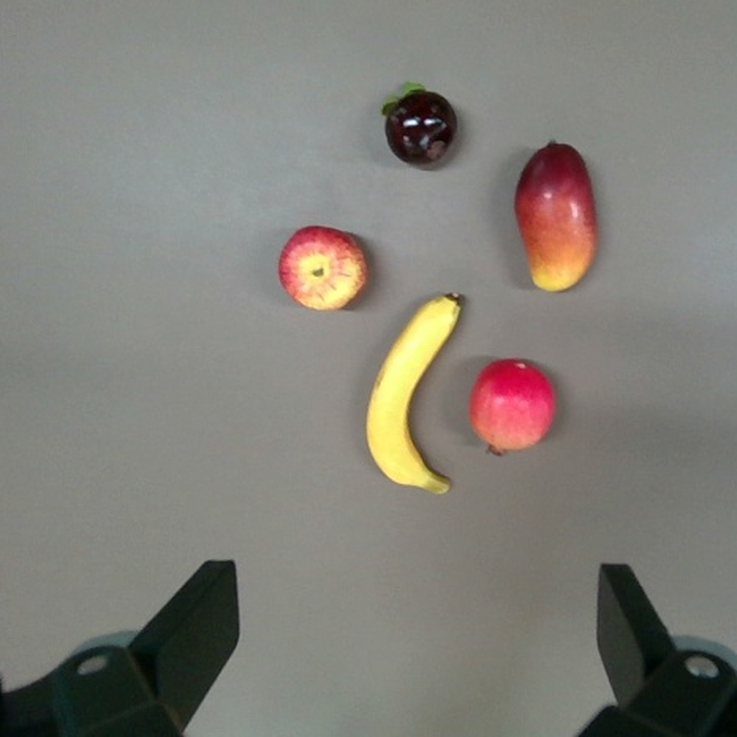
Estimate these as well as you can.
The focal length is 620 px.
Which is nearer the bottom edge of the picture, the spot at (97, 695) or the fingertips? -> the spot at (97, 695)
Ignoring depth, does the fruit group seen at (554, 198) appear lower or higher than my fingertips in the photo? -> higher
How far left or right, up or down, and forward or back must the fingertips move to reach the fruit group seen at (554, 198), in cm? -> right 9.0 cm; up 16.7 cm; forward 35.0 cm
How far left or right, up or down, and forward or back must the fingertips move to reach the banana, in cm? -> left 2.8 cm; up 4.1 cm; forward 38.7 cm
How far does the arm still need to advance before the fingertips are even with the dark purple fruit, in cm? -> 35.7 cm
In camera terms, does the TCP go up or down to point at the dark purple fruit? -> up
